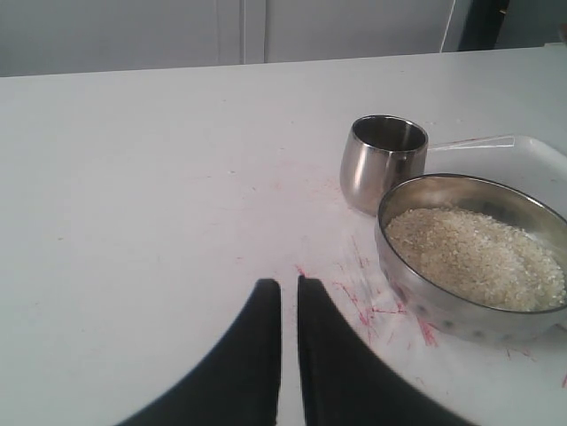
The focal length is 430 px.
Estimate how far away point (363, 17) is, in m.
0.970
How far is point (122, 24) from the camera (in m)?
0.843
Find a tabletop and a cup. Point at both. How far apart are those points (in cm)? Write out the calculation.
Tabletop: at (132, 177), depth ≈ 50.5 cm
Cup: at (382, 164), depth ≈ 42.7 cm
Difference in the image plane ≈ 27.1 cm
Depth difference = 50.5 − 42.7 = 7.8 cm
Distance = √(difference in the image plane² + depth difference²) = √(27.1² + 7.8²) = 28.2 cm
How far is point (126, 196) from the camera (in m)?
0.476
